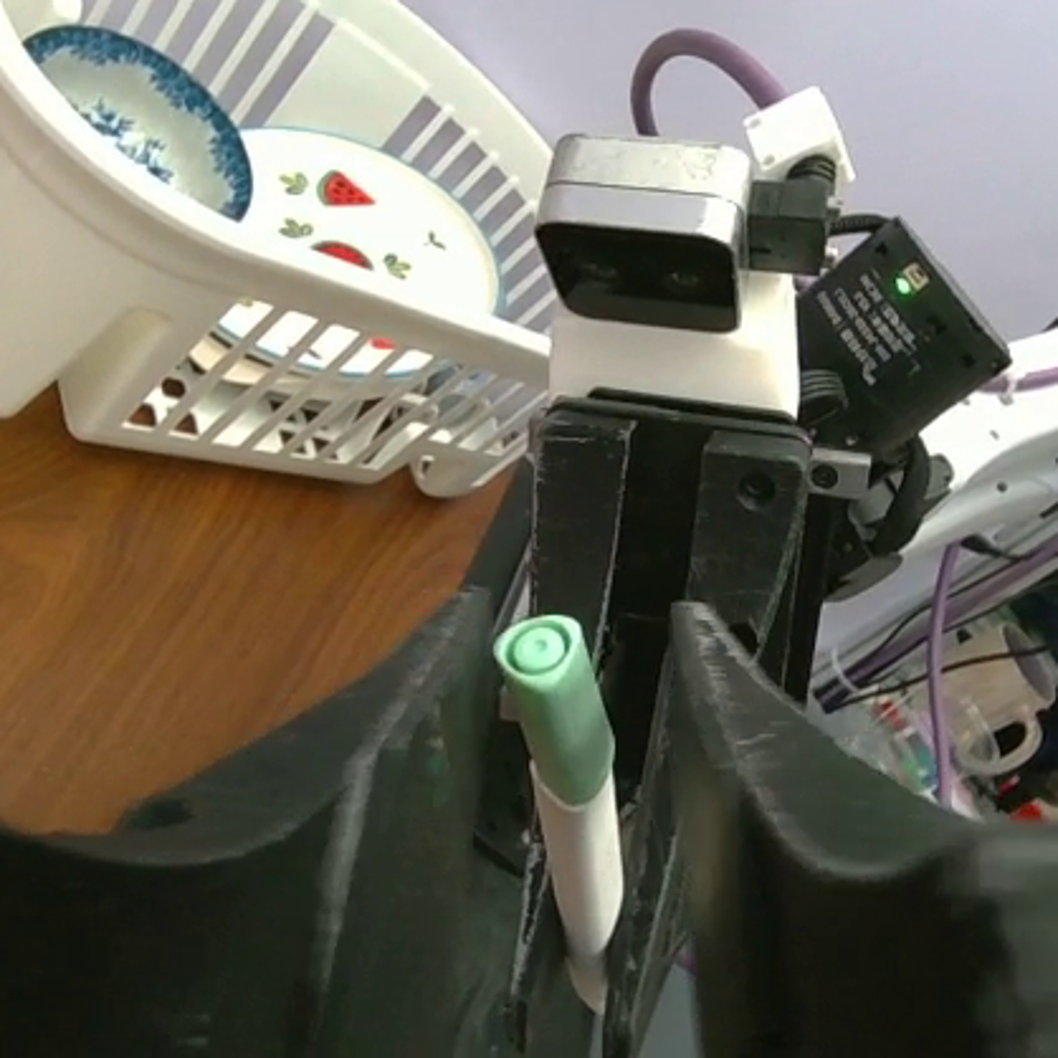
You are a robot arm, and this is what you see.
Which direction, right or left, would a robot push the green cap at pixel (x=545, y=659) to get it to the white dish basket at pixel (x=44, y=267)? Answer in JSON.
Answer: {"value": "left"}
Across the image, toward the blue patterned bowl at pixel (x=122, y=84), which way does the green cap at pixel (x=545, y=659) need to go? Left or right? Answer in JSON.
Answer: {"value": "left"}
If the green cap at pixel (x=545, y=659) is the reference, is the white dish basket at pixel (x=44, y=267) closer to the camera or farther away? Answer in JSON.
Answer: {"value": "farther"}
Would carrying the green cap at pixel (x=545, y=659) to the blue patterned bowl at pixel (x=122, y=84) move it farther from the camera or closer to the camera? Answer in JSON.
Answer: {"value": "farther"}
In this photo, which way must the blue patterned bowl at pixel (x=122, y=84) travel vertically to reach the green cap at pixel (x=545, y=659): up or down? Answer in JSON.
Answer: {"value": "down"}
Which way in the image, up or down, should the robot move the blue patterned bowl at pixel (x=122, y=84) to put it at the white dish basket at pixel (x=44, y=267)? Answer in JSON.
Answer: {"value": "down"}
